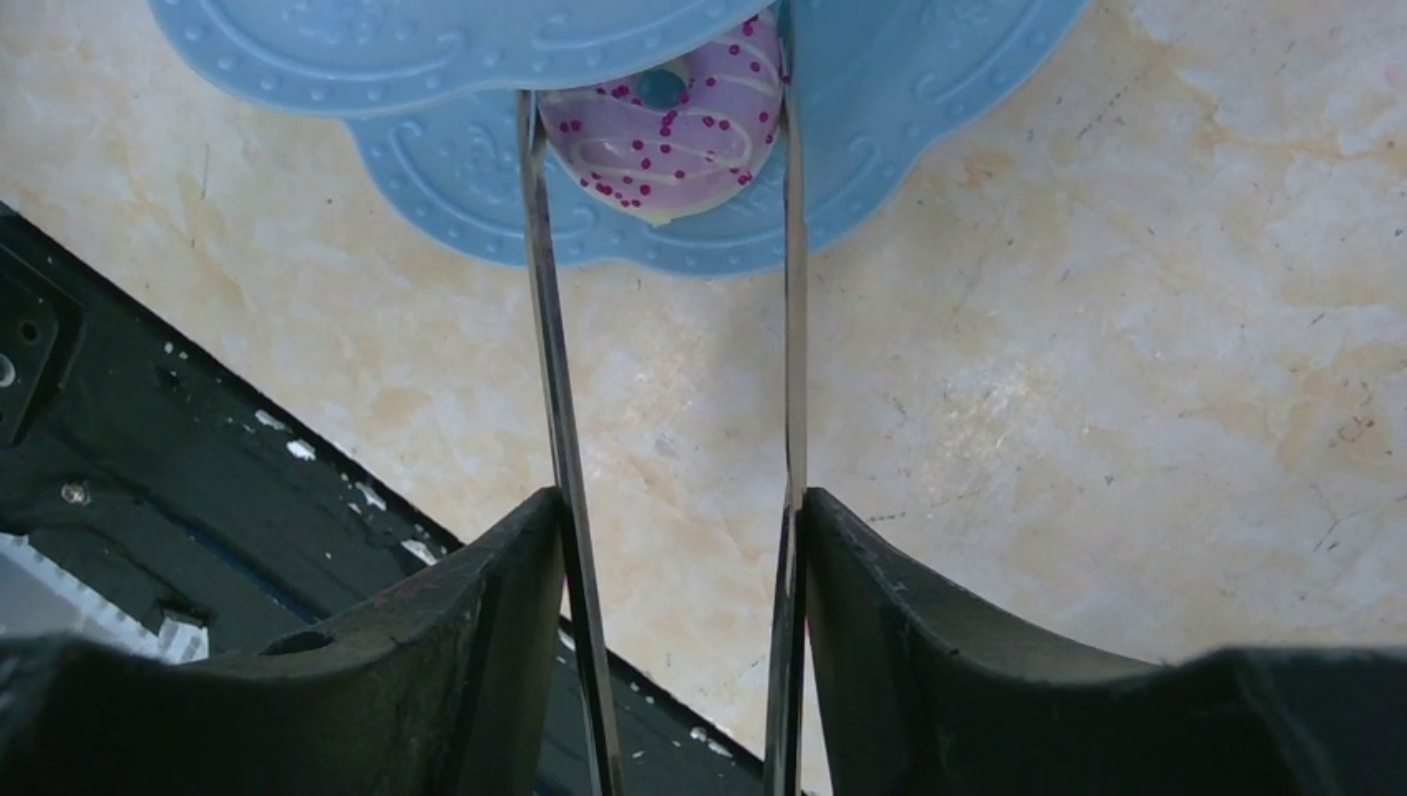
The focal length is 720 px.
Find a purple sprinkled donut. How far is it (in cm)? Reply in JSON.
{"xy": [672, 125], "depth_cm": 16.8}
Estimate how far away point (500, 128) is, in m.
0.227
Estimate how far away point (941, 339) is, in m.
0.224
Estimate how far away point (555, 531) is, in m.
0.132
